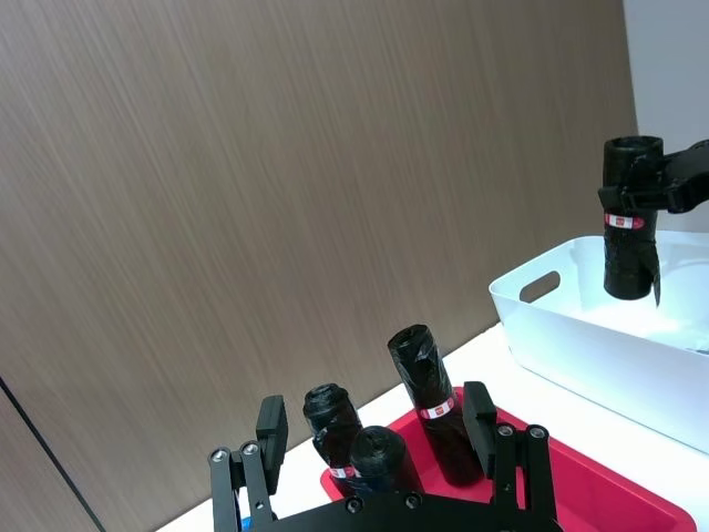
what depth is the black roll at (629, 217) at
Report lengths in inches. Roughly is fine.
About 16 inches
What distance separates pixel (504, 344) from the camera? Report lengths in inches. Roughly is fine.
About 25 inches
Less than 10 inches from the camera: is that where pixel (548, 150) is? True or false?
False
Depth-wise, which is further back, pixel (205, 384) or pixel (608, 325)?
Pixel (608, 325)
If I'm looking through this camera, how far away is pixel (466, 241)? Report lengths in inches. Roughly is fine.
About 26 inches
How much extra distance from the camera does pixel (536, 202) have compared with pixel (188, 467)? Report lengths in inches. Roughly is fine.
About 7 inches
